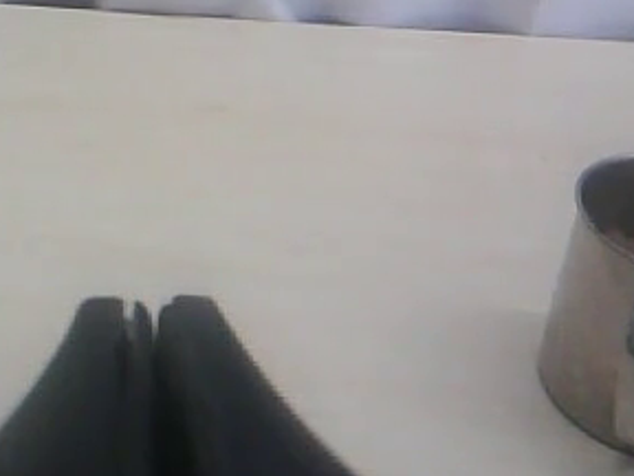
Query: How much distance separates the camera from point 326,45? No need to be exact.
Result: about 67 cm
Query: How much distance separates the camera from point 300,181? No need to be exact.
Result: about 53 cm
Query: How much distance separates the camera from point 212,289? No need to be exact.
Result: about 45 cm
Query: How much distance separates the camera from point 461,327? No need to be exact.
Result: about 45 cm
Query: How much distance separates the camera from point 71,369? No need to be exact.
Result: about 10 cm
